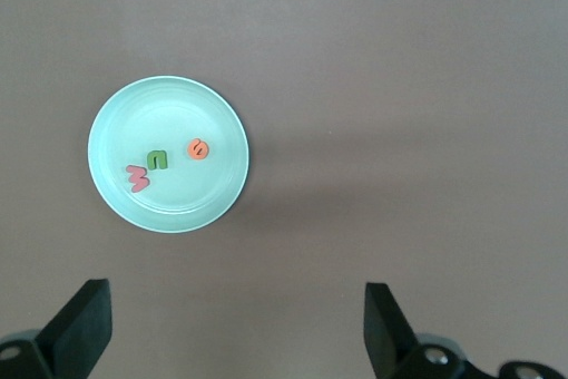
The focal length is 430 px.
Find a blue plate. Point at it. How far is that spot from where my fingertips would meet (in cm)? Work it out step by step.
Where the fingertips would meet: pixel (241, 291), depth ≈ 16.4 cm
Blue plate: pixel (169, 154), depth ≈ 55.3 cm
Forward = object depth − fingertip depth = 55.3 − 16.4 = 38.9 cm
Right of the fingertips ≈ -11.8 cm
Down from the fingertips ≈ -3.4 cm
Distance = √(forward² + right² + down²) = √(38.9² + (-11.8)² + (-3.4)²) = 40.8 cm
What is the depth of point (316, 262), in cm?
57.9
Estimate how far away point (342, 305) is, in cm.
58.8
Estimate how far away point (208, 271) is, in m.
0.581
